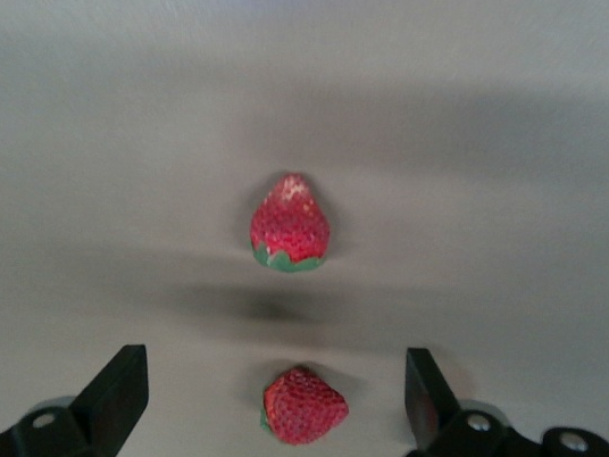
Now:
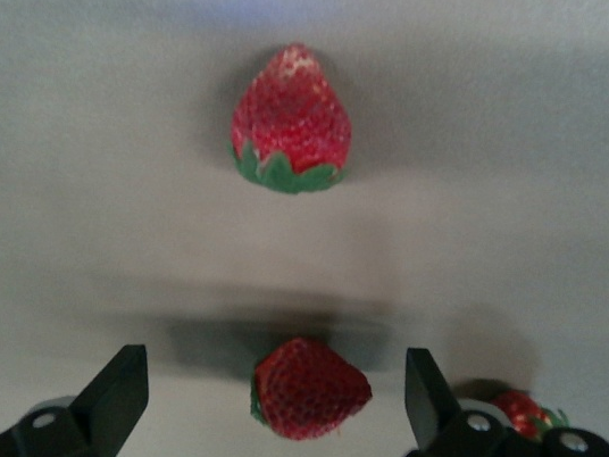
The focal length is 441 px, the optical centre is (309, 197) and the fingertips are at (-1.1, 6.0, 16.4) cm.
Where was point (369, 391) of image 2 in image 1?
[347, 410]
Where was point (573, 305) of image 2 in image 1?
[496, 342]
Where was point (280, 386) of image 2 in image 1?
[281, 406]
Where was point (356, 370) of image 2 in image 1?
[338, 394]
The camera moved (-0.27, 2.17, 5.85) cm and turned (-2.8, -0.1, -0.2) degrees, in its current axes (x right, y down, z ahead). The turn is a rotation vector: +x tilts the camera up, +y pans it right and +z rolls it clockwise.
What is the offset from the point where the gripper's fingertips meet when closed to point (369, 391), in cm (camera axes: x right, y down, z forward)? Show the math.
Match in image 1: (347, 410)
Lens distortion: small
Without the rotation = (347, 410) rotated by (2.8, 0.1, 0.2) degrees = (346, 384)
Parallax in x = 346 - 369 = -23 px
Pixels from centre = 346 - 309 = 37 px
Depth = (focal length × move right - pixels from centre × move ahead) / parallax = (441 × (-0.27) - 37 × 5.85) / (-23) = (-119.07 - 216.45) / (-23) = -335.52 / (-23) = 14.6 cm
Right of the camera = (x - centre x) × depth / focal length = (369 - 309) × 14.6 / 441 = 2.0 cm
Down from the camera = (y - centre y) × depth / focal length = (391 - 197) × 14.6 / 441 = 6.4 cm
Offset = (right, down, depth) - fingertips = (2.0, 6.4, 14.6) - (-1.1, 6.0, 16.4) = (3.1, 0.4, -1.8) cm
Would the fingertips close on that exact spot? maybe
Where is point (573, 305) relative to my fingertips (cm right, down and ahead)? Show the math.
Match in image 1: (496, 342)
Lens distortion: small
Without the rotation = (496, 342) rotated by (2.8, 0.1, 0.2) degrees = (494, 319)
Parallax in x = 494 - 573 = -79 px
Pixels from centre = 494 - 309 = 185 px
Depth = (focal length × move right - pixels from centre × move ahead) / parallax = (441 × (-0.27) - 185 × 5.85) / (-79) = (-119.07 - 1082.25) / (-79) = -1201.32 / (-79) = 15.2 cm
Right of the camera = (x - centre x) × depth / focal length = (573 - 309) × 15.2 / 441 = 9.1 cm
Down from the camera = (y - centre y) × depth / focal length = (305 - 197) × 15.2 / 441 = 3.7 cm
Offset = (right, down, depth) - fingertips = (9.1, 3.7, 15.2) - (-1.1, 6.0, 16.4) = (10.2, -2.3, -1.2) cm
Would the fingertips close on that exact spot? no
